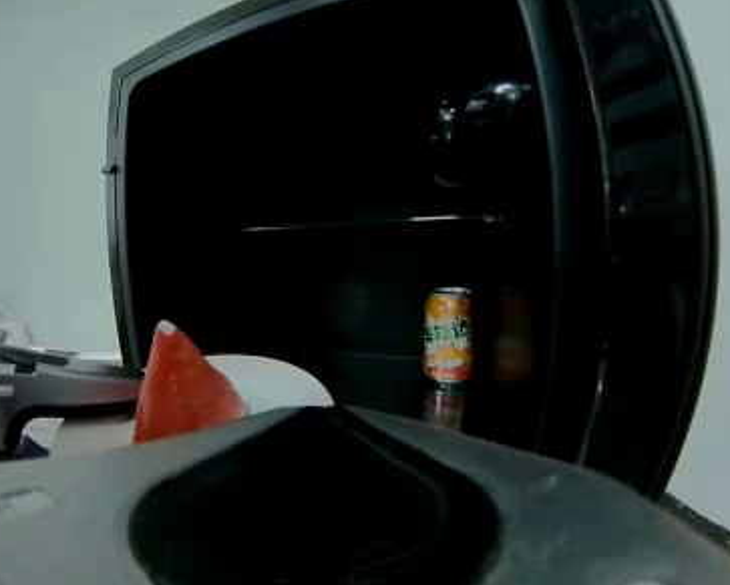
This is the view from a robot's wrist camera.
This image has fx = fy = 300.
Is the spot at pixel x=421, y=310 more remote from the camera than the spot at pixel x=117, y=294?
1: No
2: Yes
=> 2
Could you estimate how far the orange can at x=447, y=334 is from the camera?
1: 12.2 cm
2: 20.8 cm
3: 61.2 cm
4: 35.7 cm
=> 4
Let me know the depth of the spot at pixel x=67, y=290.
1: 25.1 cm
2: 74.7 cm
3: 14.6 cm
4: 43.3 cm
=> 2
Which is further off, the spot at pixel x=99, y=310 or the spot at pixel x=473, y=328?
1: the spot at pixel x=473, y=328
2: the spot at pixel x=99, y=310
=> 2
Looking at this photo, what's the depth of the spot at pixel x=97, y=117?
1: 65.9 cm
2: 124.0 cm
=> 1
Range to the spot at pixel x=67, y=318?
1: 76.4 cm
2: 17.7 cm
3: 36.8 cm
=> 1
